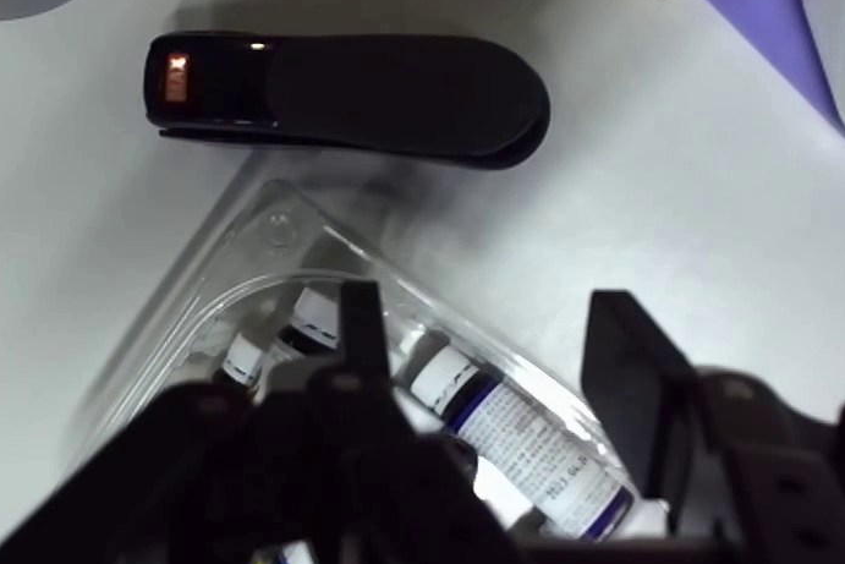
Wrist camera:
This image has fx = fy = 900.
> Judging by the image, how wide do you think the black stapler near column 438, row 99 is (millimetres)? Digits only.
35
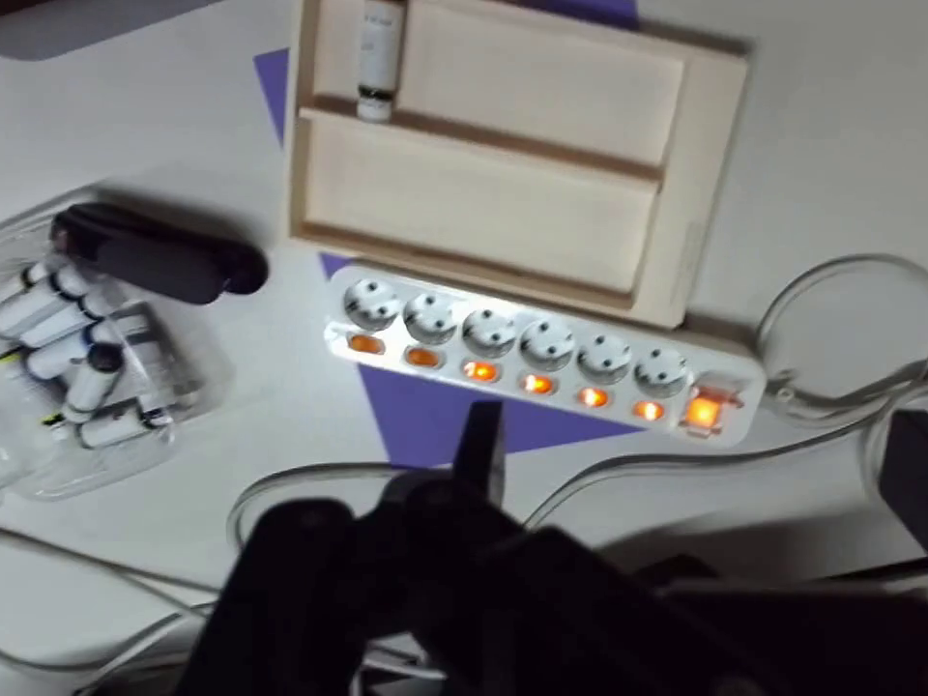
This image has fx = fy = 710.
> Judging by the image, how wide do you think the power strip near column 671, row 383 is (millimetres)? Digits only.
71
